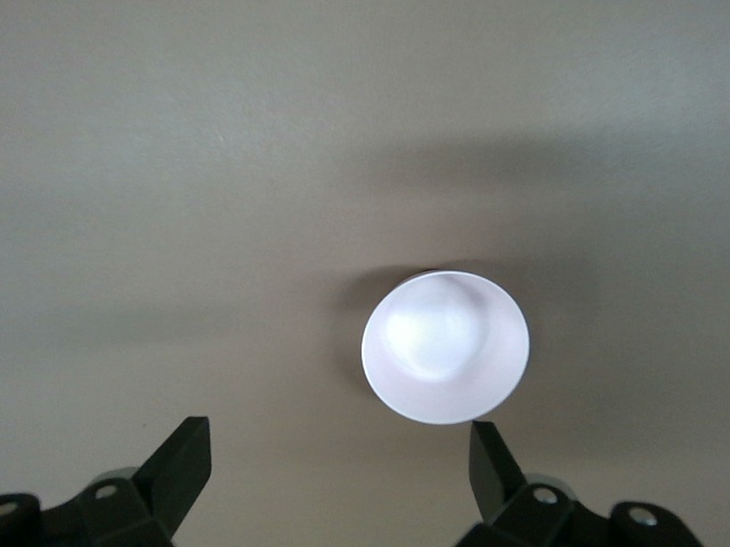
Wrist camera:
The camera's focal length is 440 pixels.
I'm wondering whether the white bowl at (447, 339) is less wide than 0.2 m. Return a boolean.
true
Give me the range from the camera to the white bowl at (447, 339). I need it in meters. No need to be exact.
0.35 m, roughly.
